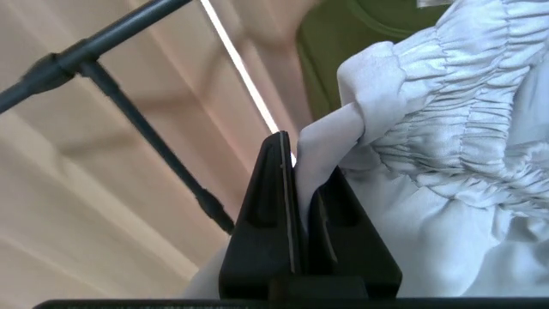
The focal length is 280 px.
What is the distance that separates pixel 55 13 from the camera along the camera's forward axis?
0.409m

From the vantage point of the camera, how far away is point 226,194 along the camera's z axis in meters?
0.735

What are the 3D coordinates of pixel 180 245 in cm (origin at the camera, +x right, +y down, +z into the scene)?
(-25.7, 25.4, 77.4)

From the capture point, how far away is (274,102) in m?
0.619

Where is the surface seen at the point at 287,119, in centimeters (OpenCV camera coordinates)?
(3.6, -8.2, 66.1)

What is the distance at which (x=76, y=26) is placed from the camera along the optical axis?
16.76 inches

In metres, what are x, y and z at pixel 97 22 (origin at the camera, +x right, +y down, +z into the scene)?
(-0.276, -0.208, 0.432)

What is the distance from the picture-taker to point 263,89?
1.938 feet

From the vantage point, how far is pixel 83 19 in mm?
426

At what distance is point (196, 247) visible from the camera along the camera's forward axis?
0.812 metres

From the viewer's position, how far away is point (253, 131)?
66.7 cm

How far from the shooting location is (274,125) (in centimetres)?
65.2
